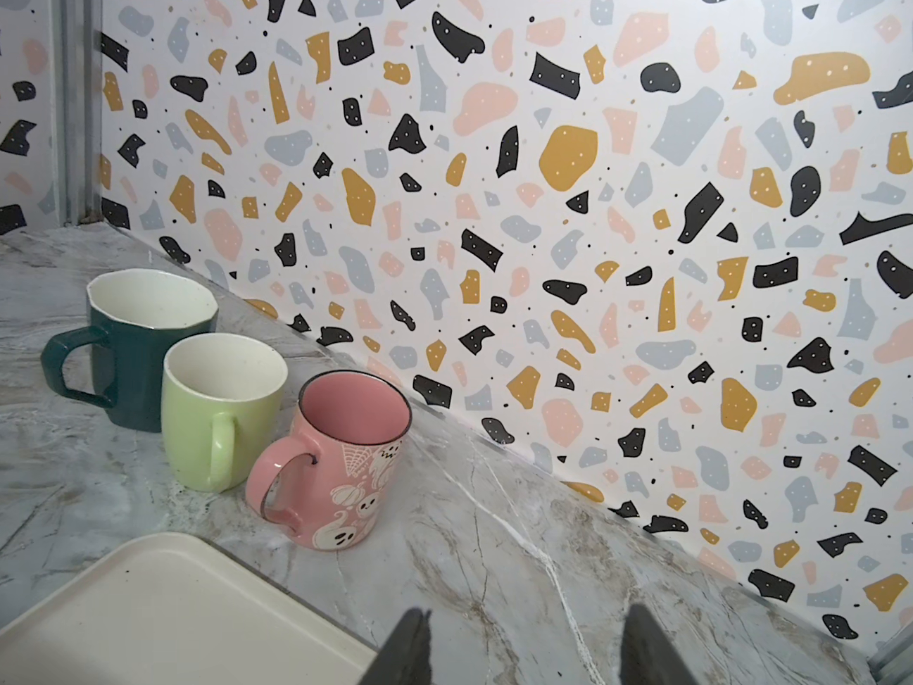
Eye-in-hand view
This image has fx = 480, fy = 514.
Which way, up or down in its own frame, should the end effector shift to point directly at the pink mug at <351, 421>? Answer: down
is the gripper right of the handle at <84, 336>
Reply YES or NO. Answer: YES
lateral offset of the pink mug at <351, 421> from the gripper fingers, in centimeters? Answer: 14.9 to the left
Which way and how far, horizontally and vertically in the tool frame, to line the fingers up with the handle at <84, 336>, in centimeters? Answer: 31.2 to the left, 5.1 down
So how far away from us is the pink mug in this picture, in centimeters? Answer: 41.4
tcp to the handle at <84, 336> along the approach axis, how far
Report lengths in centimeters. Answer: 25.1
